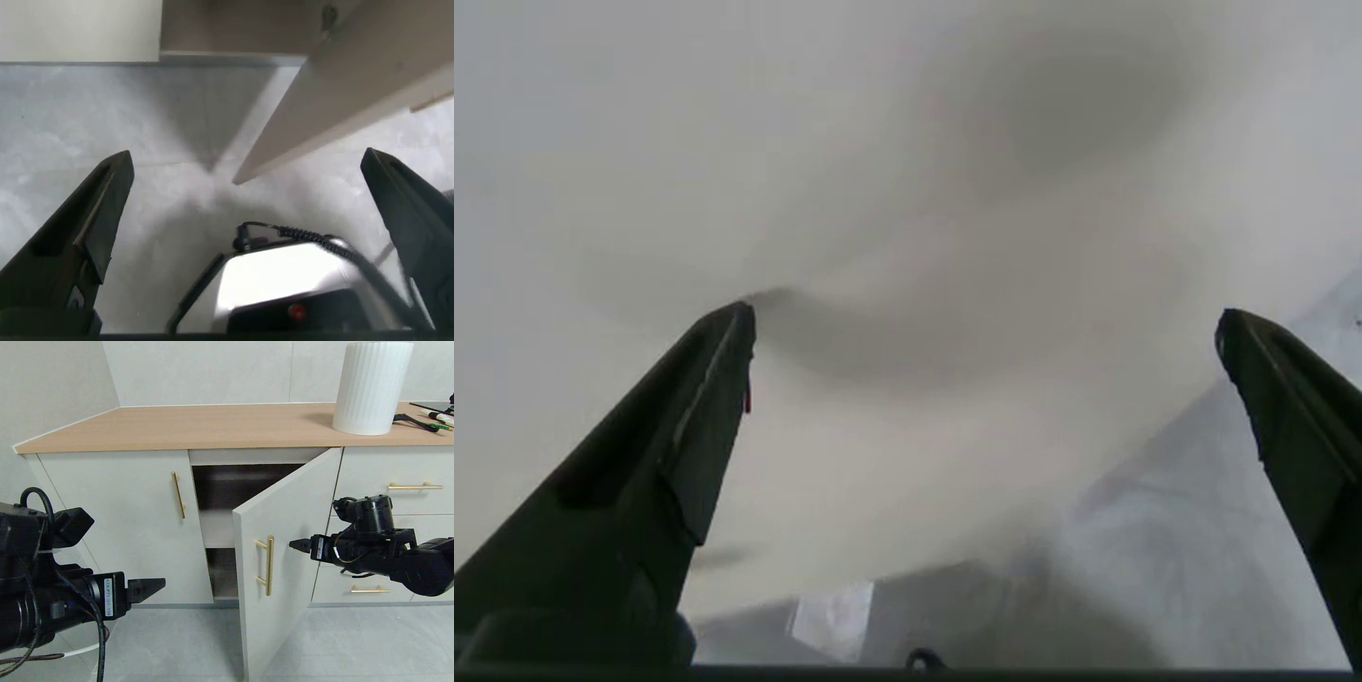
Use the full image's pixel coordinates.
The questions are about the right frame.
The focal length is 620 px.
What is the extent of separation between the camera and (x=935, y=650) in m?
0.717

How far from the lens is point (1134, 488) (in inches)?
25.49

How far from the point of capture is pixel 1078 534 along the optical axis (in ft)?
2.182

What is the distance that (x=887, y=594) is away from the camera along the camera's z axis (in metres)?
0.764

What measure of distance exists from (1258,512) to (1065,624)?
0.756 feet

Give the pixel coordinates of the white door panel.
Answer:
(968, 171)

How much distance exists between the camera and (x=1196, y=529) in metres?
0.608

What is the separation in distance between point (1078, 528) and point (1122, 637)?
11.5 centimetres

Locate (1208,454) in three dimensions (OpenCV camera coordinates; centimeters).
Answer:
(30.8, 11.5, 61.9)

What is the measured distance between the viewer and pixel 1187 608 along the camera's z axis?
598 mm

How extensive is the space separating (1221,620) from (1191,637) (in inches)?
1.35

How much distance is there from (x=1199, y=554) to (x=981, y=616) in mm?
250

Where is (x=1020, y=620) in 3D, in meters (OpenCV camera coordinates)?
(0.124, 0.308, 0.677)

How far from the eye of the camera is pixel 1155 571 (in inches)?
24.37

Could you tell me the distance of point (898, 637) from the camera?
29.42 inches
